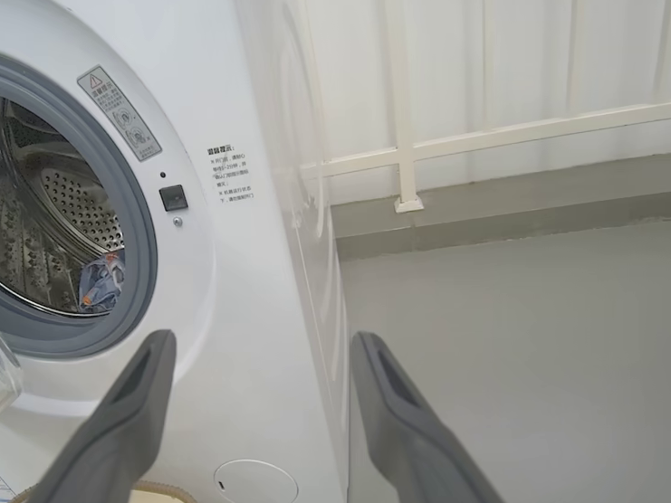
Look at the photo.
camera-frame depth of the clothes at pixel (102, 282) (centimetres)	55.1
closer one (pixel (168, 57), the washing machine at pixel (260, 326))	pixel (168, 57)
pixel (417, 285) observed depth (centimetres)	111.8
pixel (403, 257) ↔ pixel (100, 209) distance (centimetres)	78.9
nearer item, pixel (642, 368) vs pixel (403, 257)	pixel (642, 368)
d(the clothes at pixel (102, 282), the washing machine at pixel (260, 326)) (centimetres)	26.9
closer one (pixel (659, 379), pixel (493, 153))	pixel (659, 379)
